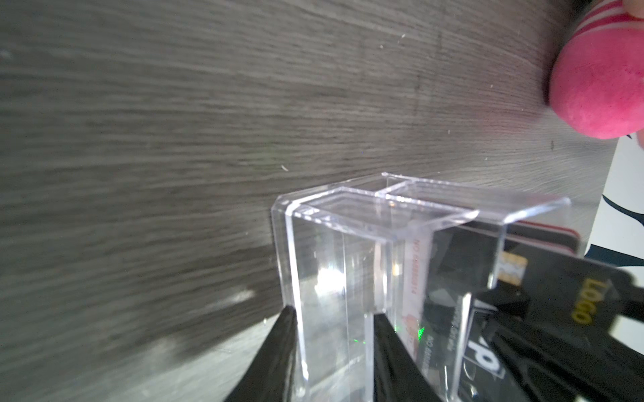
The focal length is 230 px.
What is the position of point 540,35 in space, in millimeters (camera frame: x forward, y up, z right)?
(171, 113, 162)

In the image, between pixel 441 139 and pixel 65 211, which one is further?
pixel 441 139

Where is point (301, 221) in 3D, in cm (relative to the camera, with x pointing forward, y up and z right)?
(9.5, -1.1, -1.1)

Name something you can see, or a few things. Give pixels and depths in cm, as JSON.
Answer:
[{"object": "black card", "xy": [571, 292], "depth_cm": 6.8}]

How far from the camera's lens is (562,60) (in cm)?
17.5

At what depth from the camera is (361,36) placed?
3.68 inches

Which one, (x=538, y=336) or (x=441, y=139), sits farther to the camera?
(x=441, y=139)

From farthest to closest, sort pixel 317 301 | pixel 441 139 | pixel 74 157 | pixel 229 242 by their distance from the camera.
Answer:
pixel 441 139 > pixel 317 301 > pixel 229 242 > pixel 74 157

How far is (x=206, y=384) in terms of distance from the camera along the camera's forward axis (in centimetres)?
9.2

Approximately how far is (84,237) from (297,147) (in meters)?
0.069

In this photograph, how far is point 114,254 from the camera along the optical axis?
0.068 m

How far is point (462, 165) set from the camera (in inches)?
5.99

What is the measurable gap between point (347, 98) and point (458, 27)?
82 mm

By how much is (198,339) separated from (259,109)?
84 mm

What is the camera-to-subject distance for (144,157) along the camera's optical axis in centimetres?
6.7

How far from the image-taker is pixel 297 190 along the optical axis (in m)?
0.094

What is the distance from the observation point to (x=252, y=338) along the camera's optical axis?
0.098 metres

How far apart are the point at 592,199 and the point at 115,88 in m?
0.587
